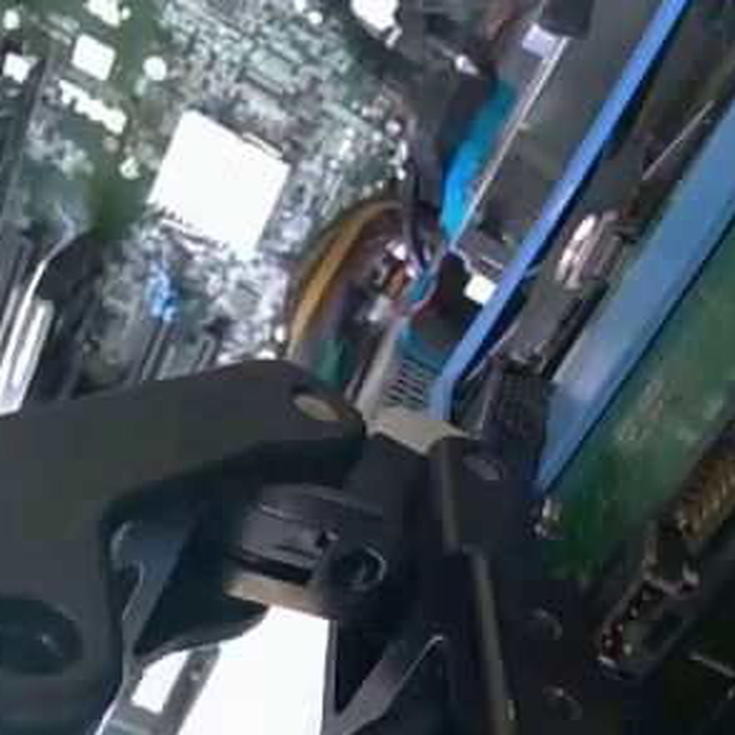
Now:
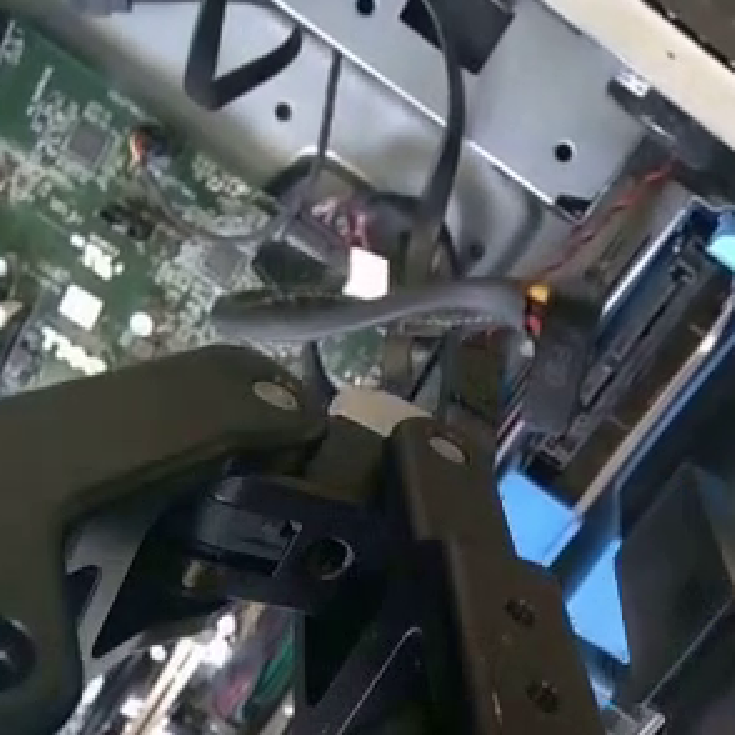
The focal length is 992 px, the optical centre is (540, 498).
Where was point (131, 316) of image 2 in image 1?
[143, 61]
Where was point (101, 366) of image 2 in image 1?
[119, 123]
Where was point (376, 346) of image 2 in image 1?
[378, 72]
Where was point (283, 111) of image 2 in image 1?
out of view
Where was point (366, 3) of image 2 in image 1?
out of view
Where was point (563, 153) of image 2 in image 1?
out of view
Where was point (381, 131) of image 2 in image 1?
out of view
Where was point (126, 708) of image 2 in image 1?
hidden
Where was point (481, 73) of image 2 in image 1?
out of view
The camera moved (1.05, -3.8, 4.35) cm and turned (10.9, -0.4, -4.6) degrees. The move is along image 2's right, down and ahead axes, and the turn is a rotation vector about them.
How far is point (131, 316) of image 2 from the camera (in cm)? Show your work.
Match in image 1: (143, 61)
Lens distortion: small
Corrected for the turn = (143, 61) rotated by (-10.9, 0.4, 4.6) degrees = (203, 245)
Parallax in x = 203 - 131 = 72 px
Pixels from centre = 203 - 540 = -337 px
Depth = (focal length * move right - pixels from centre * move ahead) / parallax = (992 * 1.05 - (-337) * 4.35) / 72 = (1041.6 - (-1465.95)) / 72 = 2507.55 / 72 = 34.8 cm
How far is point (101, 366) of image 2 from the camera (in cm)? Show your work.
Match in image 1: (119, 123)
Lens distortion: small
Corrected for the turn = (119, 123) rotated by (-10.9, 0.4, 4.6) degrees = (172, 297)
Parallax in x = 172 - 101 = 71 px
Pixels from centre = 172 - 540 = -368 px
Depth = (focal length * move right - pixels from centre * move ahead) / parallax = (992 * 1.05 - (-368) * 4.35) / 71 = (1041.6 - (-1600.8)) / 71 = 2642.4 / 71 = 37.2 cm
